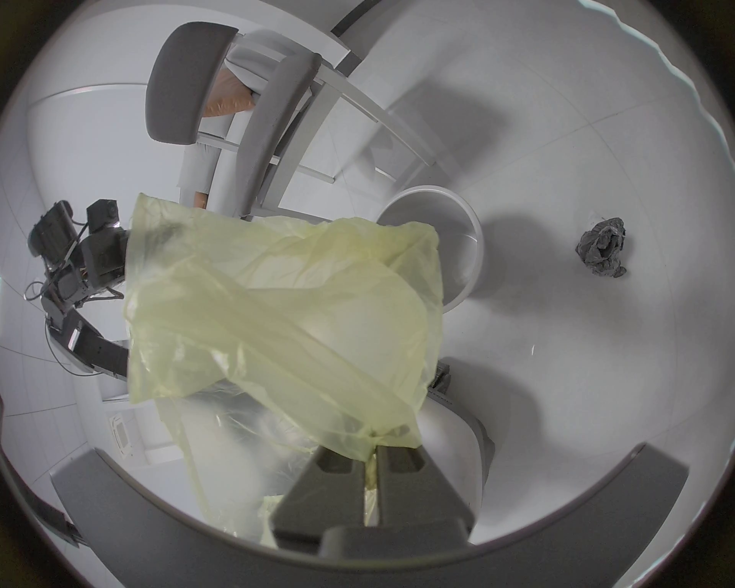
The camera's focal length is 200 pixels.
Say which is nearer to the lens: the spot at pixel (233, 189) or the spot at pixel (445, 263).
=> The spot at pixel (445, 263)
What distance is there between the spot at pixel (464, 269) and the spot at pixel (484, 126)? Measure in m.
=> 0.419 metres
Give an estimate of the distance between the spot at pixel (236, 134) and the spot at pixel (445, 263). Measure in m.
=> 1.376 metres
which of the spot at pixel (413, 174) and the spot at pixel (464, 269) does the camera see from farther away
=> The spot at pixel (413, 174)
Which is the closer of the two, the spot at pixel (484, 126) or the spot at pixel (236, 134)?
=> The spot at pixel (484, 126)
